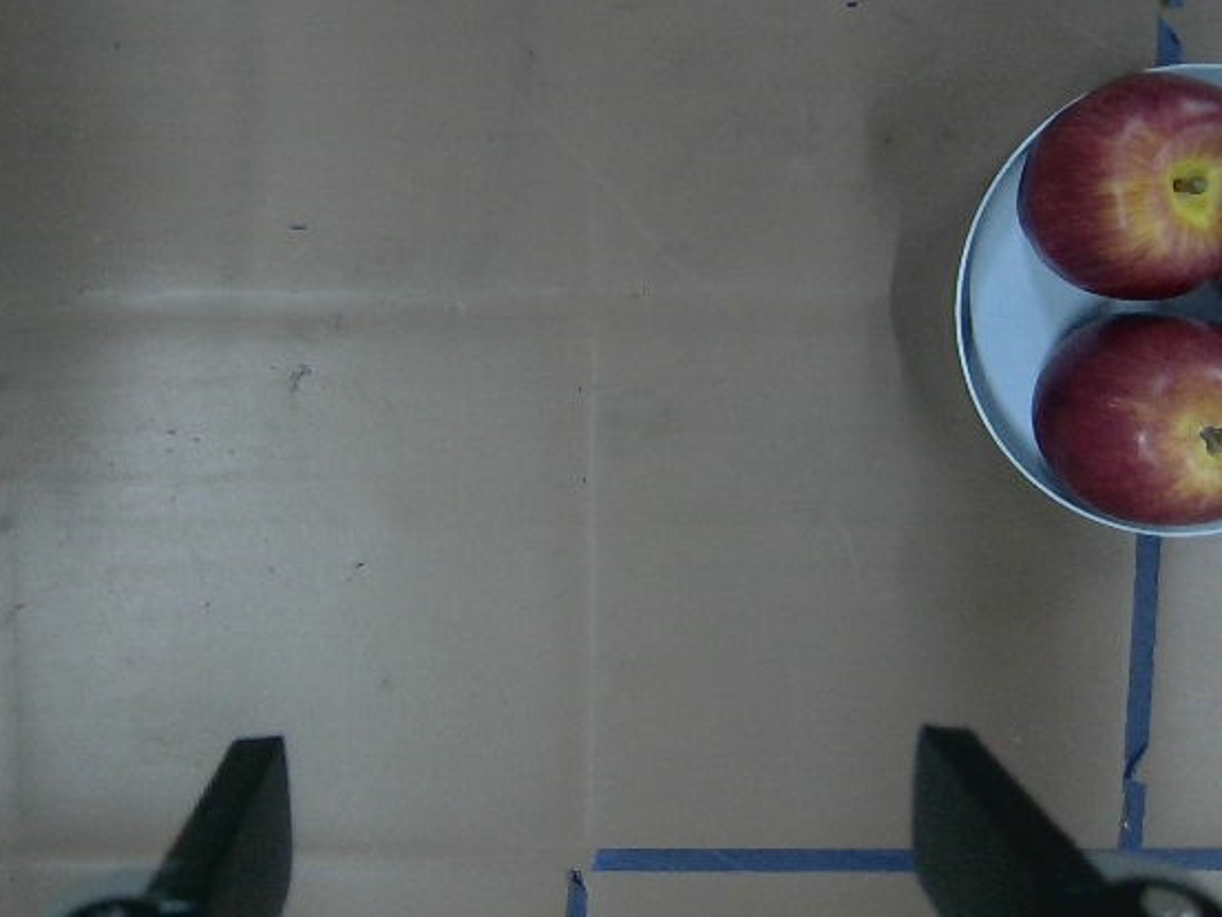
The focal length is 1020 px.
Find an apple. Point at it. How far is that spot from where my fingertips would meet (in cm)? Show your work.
Where the fingertips would meet: at (597, 763), depth: about 16.0 cm
Apple: at (1121, 182), depth: about 34.2 cm
Ahead = object depth - fingertip depth = 34.2 - 16.0 = 18.2 cm
Right of the fingertips: about 18.8 cm
Down from the fingertips: about -12.6 cm
Total distance = sqrt(ahead^2 + right^2 + down^2) = sqrt(18.2^2 + 18.8^2 + (-12.6)^2) = 29.0 cm
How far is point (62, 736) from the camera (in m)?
0.432
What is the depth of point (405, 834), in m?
0.434
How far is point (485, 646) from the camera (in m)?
0.427
